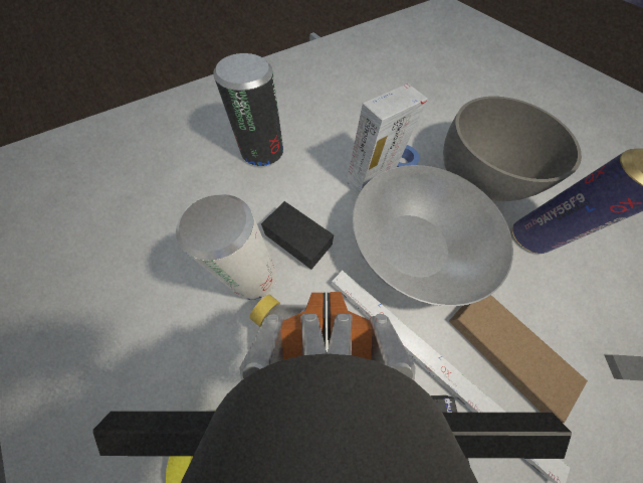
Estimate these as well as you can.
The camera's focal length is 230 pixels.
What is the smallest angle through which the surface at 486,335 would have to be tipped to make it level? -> roughly 0 degrees
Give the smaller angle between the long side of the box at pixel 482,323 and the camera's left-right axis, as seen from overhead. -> roughly 50 degrees
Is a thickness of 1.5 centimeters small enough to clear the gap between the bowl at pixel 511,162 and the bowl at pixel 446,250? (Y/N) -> N
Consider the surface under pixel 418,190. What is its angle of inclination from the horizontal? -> roughly 46 degrees
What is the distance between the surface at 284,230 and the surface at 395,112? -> roughly 17.2 centimeters
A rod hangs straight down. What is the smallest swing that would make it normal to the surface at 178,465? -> roughly 0 degrees
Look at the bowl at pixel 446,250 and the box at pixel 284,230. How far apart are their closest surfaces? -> roughly 2.6 centimeters
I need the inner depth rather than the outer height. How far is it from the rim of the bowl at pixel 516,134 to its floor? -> roughly 7.6 centimeters
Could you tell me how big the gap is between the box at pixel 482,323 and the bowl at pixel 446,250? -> roughly 1.9 centimeters
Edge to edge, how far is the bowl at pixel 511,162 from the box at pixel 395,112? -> roughly 5.8 centimeters
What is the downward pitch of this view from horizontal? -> roughly 64 degrees
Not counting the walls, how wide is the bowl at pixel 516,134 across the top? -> roughly 14.3 centimeters
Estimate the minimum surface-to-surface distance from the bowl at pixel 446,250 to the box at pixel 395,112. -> roughly 1.4 centimeters
